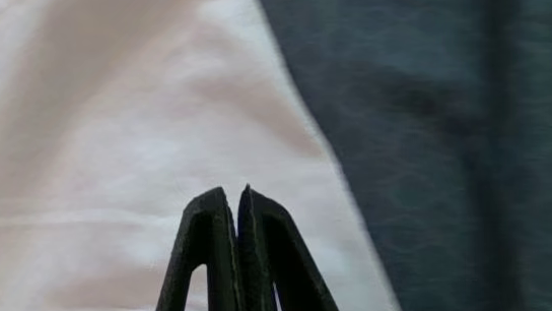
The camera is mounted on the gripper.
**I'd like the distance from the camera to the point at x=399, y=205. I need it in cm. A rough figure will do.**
15 centimetres

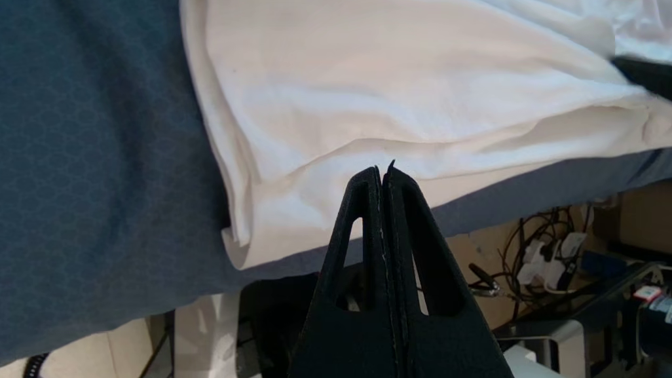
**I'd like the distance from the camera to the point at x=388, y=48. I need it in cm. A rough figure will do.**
25 centimetres

